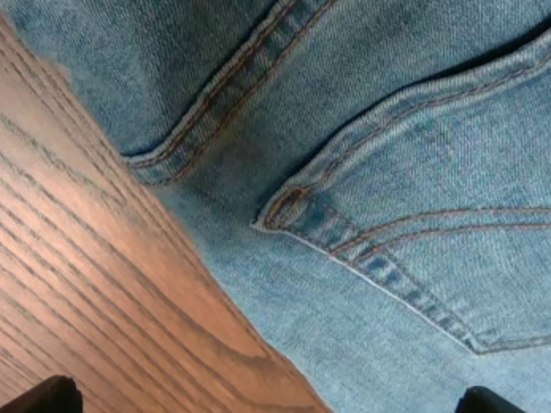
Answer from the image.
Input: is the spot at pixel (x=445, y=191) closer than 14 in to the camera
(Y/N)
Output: Y
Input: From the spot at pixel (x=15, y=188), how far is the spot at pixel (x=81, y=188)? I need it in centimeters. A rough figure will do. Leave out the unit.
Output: 2
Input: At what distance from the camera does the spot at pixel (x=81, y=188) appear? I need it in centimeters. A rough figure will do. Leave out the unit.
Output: 17
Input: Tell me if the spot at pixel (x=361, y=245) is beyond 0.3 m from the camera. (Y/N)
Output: N
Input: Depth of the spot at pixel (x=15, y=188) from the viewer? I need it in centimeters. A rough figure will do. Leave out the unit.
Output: 17
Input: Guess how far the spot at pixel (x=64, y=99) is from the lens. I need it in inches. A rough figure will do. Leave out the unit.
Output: 6
